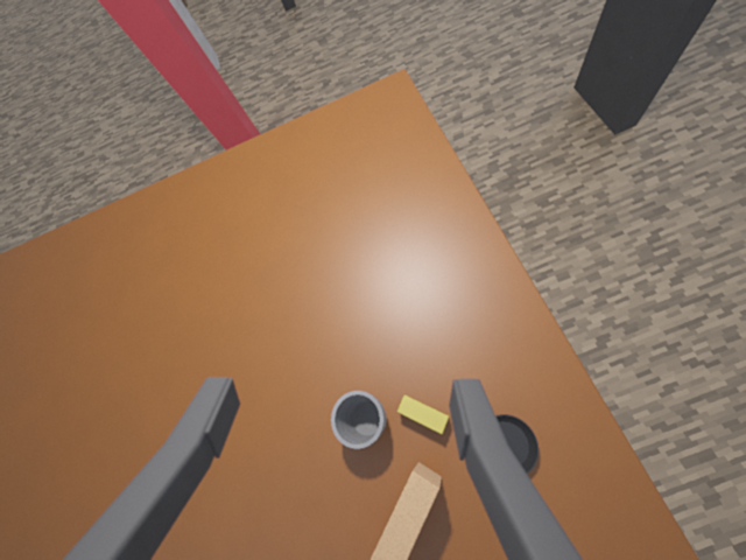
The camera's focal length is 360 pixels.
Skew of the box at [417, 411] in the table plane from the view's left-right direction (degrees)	25
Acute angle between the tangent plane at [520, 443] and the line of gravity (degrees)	90
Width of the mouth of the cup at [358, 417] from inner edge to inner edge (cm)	5.0
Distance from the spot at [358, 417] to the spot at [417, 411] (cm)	7.7
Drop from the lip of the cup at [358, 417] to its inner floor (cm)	5.2
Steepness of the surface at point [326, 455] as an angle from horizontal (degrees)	0
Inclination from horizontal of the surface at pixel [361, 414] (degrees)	0
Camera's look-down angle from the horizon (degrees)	67
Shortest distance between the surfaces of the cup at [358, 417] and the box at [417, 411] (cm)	1.3
